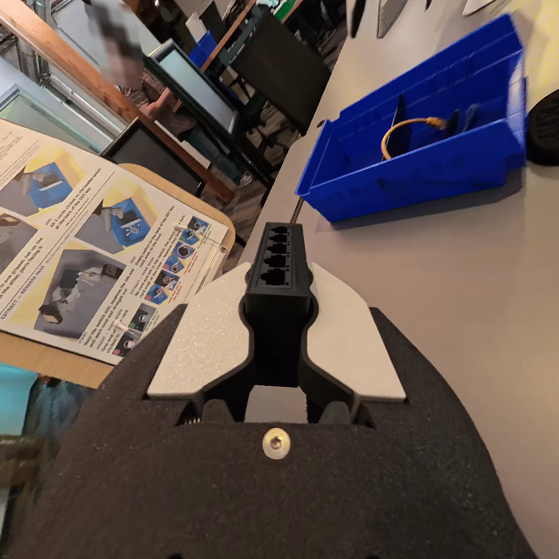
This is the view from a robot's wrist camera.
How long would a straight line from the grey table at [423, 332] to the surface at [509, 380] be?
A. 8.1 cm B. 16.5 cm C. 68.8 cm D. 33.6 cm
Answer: A
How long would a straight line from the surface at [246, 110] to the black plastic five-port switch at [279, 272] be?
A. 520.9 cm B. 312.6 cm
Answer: B
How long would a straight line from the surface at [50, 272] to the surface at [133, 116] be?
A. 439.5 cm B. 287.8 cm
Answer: B
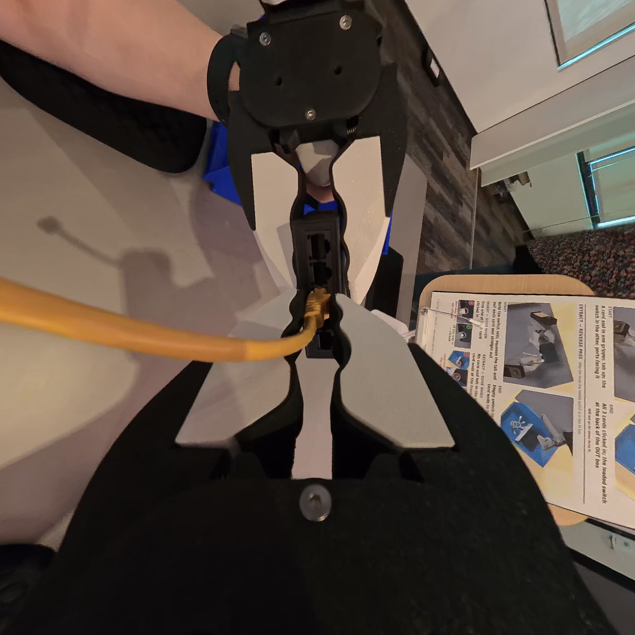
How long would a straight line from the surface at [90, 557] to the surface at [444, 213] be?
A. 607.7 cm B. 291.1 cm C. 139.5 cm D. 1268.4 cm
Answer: B
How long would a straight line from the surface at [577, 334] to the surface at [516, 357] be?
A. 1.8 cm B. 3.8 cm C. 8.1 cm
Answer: C
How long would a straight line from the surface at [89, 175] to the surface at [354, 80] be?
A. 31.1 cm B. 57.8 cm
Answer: A
